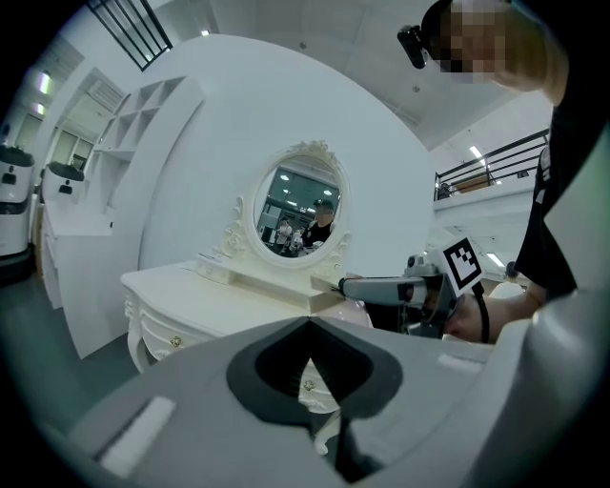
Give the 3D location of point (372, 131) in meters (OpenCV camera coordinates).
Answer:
(0.601, -1.021, 1.037)

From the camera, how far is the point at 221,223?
0.852 m

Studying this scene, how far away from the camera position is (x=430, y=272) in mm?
157

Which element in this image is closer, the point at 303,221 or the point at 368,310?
the point at 368,310

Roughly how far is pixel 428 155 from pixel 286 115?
1537 millimetres

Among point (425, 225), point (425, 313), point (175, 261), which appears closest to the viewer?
point (425, 313)

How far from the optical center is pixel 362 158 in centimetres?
100.8

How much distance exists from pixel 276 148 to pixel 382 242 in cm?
105.4

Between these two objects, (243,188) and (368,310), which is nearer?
(368,310)

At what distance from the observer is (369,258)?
3.315 ft

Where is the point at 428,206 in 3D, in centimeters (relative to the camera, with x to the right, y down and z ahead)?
(120.8, -36.6, 114.0)

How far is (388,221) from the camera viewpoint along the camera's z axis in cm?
104.3

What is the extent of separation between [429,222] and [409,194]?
370mm

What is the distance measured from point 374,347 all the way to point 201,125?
61.91 inches

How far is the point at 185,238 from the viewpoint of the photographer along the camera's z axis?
82.2 centimetres

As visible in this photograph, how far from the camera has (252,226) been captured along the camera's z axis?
0.808 metres

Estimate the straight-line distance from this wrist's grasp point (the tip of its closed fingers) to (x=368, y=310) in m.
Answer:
0.132

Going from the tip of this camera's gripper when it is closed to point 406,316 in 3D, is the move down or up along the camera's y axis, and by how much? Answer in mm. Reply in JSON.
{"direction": "down", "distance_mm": 59}

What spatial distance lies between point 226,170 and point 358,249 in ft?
3.573

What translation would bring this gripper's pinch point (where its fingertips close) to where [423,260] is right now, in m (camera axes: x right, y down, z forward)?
(0.175, -0.026, 0.076)

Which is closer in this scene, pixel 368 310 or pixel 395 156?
pixel 368 310

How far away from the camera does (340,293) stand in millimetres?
202

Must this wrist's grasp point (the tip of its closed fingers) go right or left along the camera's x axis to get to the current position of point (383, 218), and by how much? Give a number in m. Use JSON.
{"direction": "right", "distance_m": 0.600}

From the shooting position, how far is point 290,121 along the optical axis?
920mm

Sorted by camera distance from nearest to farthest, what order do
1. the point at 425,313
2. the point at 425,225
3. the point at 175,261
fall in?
the point at 425,313 < the point at 175,261 < the point at 425,225

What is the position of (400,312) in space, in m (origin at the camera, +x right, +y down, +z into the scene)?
(0.145, 0.106, 0.184)

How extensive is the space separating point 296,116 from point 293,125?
10.7cm
